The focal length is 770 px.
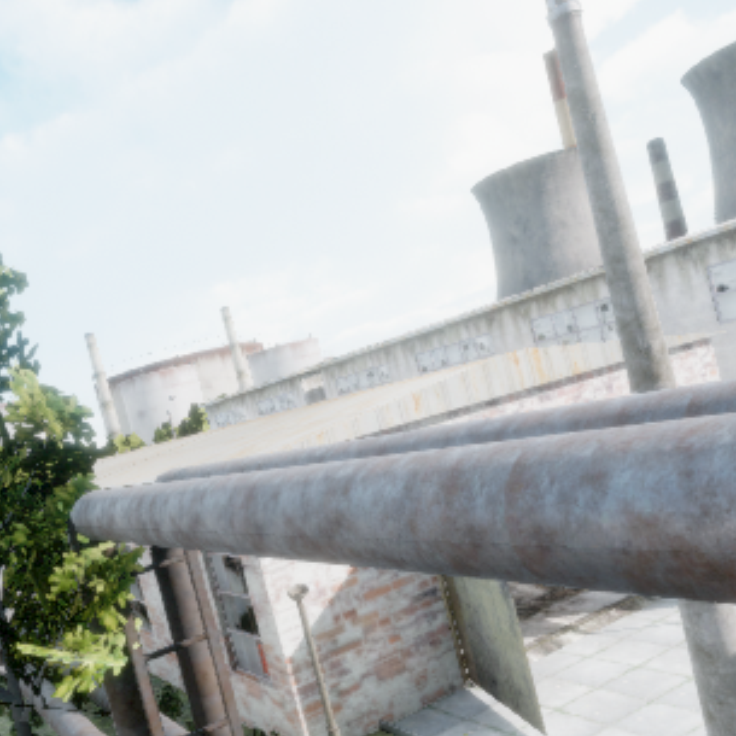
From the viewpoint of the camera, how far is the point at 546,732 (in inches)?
473

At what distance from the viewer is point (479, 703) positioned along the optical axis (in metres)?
13.5

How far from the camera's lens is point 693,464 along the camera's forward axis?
8.01 ft

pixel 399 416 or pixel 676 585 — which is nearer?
pixel 676 585

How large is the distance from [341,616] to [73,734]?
508 centimetres

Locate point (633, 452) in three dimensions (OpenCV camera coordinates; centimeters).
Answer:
(81, 29, 264)

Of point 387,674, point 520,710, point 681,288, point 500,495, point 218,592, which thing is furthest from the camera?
point 681,288

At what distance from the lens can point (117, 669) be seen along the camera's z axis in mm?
8203

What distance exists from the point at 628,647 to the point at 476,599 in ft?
11.9

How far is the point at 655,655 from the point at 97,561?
10406mm

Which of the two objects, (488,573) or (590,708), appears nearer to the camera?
(488,573)

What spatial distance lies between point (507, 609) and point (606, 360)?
283 inches

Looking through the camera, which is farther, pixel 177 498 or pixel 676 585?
pixel 177 498

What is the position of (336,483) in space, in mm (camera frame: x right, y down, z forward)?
(-184, 617, 3980)

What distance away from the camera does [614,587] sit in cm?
276

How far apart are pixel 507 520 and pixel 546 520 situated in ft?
0.59

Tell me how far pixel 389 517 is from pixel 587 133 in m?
5.38

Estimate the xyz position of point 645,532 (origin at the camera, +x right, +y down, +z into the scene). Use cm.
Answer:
(81, 52, 252)

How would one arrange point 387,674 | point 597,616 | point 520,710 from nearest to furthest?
point 520,710 → point 387,674 → point 597,616

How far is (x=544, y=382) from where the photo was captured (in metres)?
16.3

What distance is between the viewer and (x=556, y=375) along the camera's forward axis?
54.3ft

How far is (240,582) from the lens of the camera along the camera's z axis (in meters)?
26.7

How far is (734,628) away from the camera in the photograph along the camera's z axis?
7566 millimetres
